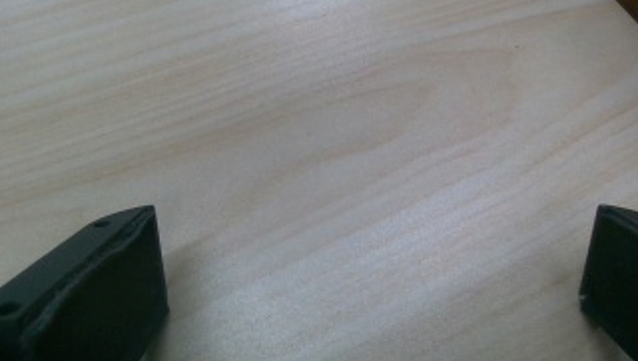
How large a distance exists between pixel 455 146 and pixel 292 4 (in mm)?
72

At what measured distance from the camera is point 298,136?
0.402 ft

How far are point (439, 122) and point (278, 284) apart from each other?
0.209 feet

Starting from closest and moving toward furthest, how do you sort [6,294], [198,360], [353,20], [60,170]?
[6,294] < [198,360] < [60,170] < [353,20]

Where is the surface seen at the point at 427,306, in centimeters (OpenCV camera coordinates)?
(2.5, 2.9, 9.9)

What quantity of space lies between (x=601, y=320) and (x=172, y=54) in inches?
5.27

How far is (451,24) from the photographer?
0.454 ft

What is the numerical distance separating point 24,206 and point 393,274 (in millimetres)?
96

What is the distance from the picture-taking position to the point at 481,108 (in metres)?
0.125

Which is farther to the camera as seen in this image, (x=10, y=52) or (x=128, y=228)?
(x=10, y=52)

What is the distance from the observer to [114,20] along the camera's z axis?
0.469ft

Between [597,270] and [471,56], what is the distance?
7.5cm

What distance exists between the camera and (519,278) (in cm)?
10.0

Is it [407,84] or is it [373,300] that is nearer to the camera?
[373,300]

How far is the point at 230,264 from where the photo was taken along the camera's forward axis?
0.105 m

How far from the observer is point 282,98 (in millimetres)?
129

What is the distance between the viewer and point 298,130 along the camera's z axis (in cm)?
12.4

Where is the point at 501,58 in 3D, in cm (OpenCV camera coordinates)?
(5.6, -3.7, 13.2)

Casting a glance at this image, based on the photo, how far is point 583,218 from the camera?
10.9 centimetres

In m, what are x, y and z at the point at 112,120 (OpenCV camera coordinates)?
(-0.058, -0.017, 0.124)

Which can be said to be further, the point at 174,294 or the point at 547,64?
the point at 547,64

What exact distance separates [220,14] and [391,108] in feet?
0.216

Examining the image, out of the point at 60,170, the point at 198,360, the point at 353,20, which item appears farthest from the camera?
the point at 353,20
